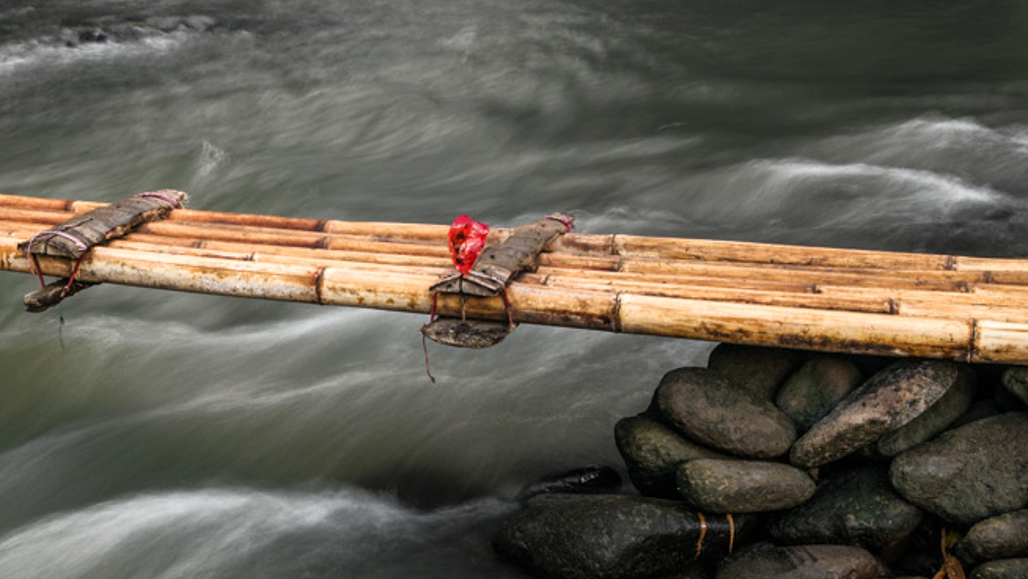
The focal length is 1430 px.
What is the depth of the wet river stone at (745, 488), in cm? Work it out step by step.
Edges: (675, 482), (814, 490)
Actual size ≈ 37.1 cm
Size in pixels = √((814 − 675)² + (490 − 482)²) = 139 px
Depth = focal length × actual size ÷ size in pixels = 1430 × 37.1 ÷ 139 = 381.7 cm
